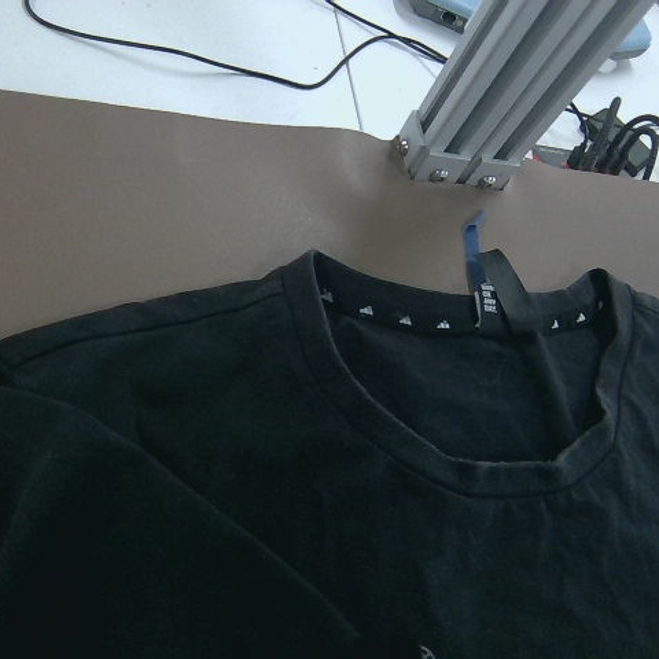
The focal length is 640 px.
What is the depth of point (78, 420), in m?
0.234
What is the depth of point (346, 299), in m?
0.307
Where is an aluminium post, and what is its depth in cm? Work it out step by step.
Position in the image: (507, 96)
Opposite edges: (464, 33), (560, 112)
Size in the image = √((560 − 464)² + (112 − 33)²) = 124 px
Real size ≈ 6.5 cm
Depth = focal length × real size ÷ size in the image = 640 × 6.5 ÷ 124 = 33.5 cm
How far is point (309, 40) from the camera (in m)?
0.559
